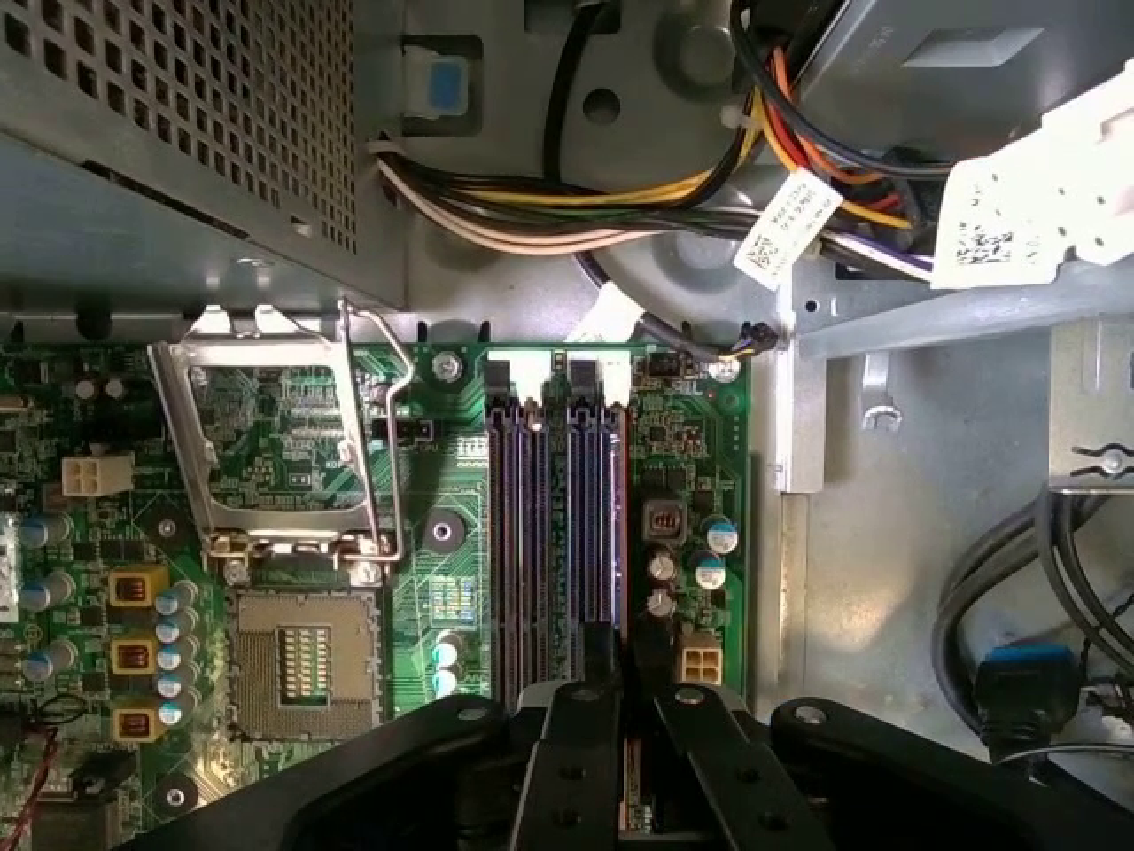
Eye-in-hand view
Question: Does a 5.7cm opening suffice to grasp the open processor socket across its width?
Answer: Yep.

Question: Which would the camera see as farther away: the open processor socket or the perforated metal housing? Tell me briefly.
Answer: The open processor socket is the farther one.

